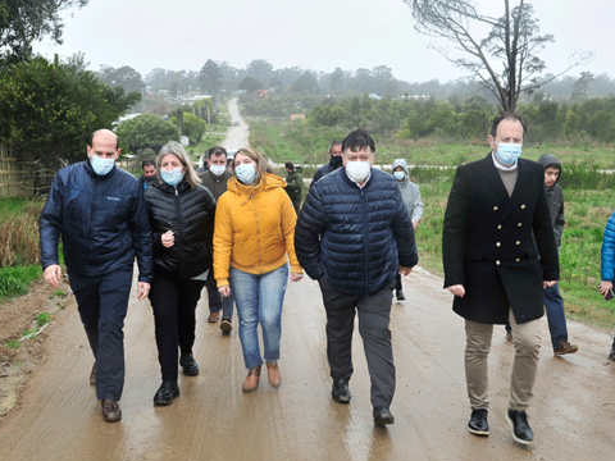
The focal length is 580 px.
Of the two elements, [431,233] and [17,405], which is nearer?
[17,405]

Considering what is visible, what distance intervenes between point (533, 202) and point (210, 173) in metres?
4.21

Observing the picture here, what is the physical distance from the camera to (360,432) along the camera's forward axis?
4.12 metres

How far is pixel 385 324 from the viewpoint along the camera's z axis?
4.24 m

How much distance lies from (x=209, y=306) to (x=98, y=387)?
296 cm

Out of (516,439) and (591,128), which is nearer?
(516,439)

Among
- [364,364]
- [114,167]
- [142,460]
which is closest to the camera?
[142,460]

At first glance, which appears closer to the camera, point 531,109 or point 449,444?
point 449,444

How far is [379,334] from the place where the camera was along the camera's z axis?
4228 mm

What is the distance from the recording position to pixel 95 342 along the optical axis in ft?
15.2

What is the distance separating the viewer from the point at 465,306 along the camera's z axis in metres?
4.07

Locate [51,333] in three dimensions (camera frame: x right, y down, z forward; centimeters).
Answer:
(-300, 121, 670)

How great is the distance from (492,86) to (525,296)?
21.1 m

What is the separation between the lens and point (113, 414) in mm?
4242

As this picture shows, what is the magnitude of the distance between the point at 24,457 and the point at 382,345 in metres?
2.50

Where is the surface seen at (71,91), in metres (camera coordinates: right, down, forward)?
(-8.36, -4.91, 20.11)

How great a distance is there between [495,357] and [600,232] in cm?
949

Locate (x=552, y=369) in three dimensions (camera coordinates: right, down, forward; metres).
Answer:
(2.29, 1.30, 5.52)

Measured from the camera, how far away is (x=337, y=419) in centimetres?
432

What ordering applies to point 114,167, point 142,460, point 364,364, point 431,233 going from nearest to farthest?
point 142,460 → point 114,167 → point 364,364 → point 431,233

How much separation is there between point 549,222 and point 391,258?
1.11m

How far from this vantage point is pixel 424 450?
12.7 ft

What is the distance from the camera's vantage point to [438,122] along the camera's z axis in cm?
5710
